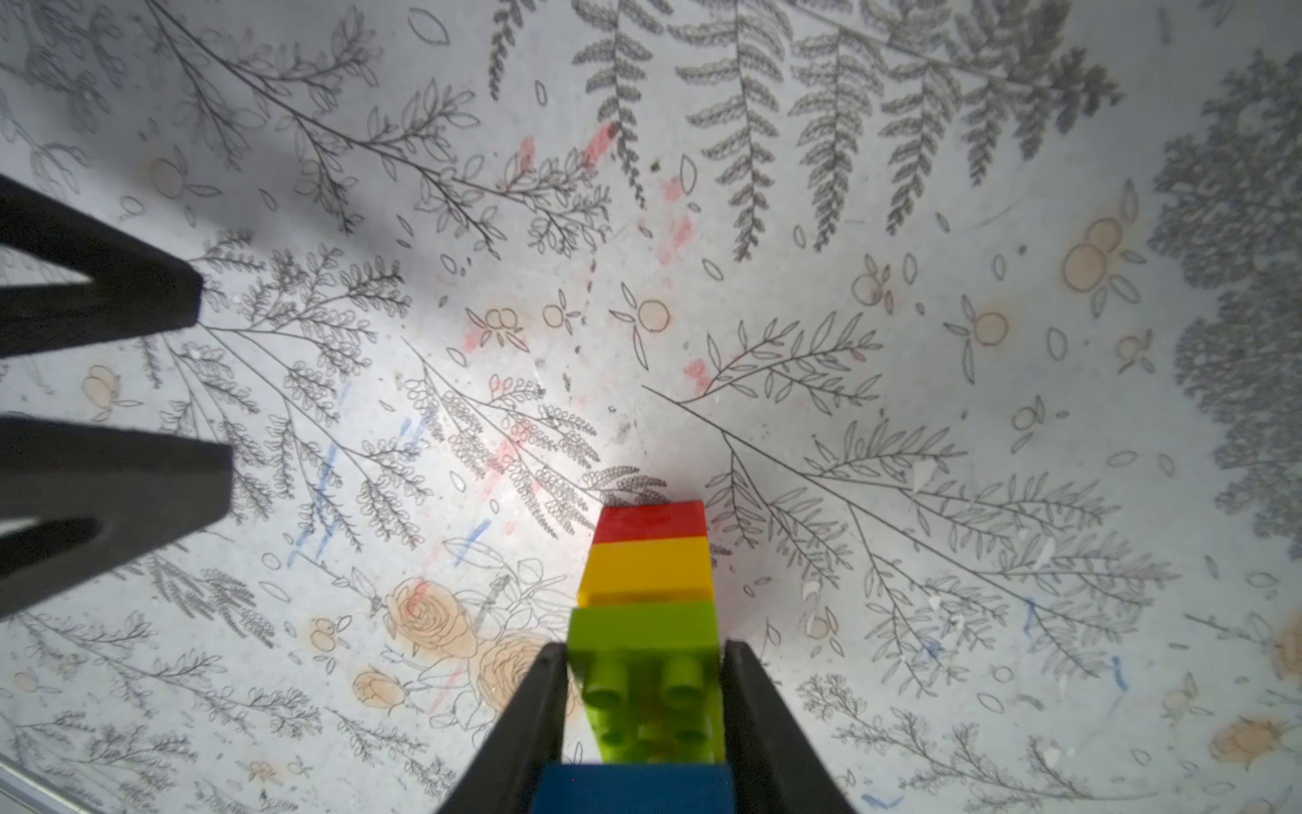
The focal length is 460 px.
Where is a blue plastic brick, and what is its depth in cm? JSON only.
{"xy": [580, 787], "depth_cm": 7.3}
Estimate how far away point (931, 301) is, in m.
0.12
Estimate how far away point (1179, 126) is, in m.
0.10
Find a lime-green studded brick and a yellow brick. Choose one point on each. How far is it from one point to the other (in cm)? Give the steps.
Lime-green studded brick: at (644, 651), depth ~ 9.2 cm
Yellow brick: at (648, 569), depth ~ 11.0 cm
Difference in the image plane ~ 0.9 cm
Depth difference = 11.0 - 9.2 = 1.8 cm
Total distance = sqrt(difference in the image plane**2 + depth difference**2) = sqrt(0.9**2 + 1.8**2) = 2.0 cm
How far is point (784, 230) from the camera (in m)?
0.12
